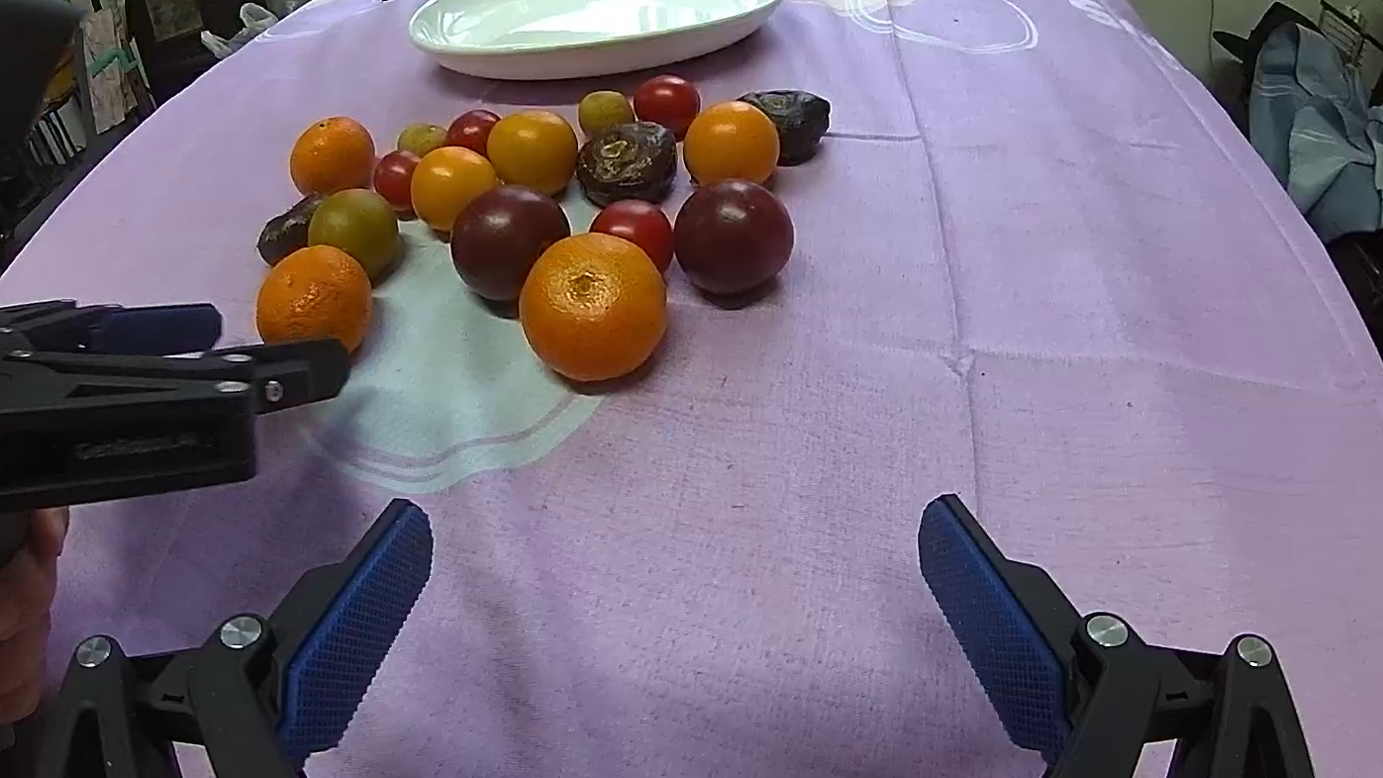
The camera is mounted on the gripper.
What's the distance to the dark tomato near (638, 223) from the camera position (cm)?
About 20.0cm.
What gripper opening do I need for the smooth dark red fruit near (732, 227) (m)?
I'd estimate 0.038m.
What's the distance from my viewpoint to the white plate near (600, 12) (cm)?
Looks like 40.0cm.
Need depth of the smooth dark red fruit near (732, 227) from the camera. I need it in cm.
Roughly 18.5cm from the viewpoint.
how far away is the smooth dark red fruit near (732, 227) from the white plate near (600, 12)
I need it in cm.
Roughly 30.3cm in a straight line.
